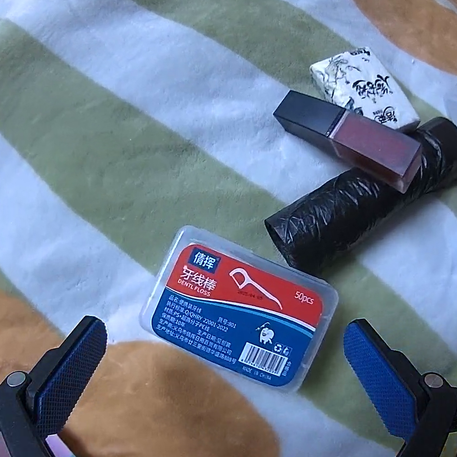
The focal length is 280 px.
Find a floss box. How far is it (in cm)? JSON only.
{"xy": [240, 308], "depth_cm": 11.1}
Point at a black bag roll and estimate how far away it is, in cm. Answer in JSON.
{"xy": [364, 207], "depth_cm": 12.3}
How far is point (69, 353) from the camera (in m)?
0.077
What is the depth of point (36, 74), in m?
0.143
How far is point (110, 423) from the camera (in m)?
0.126
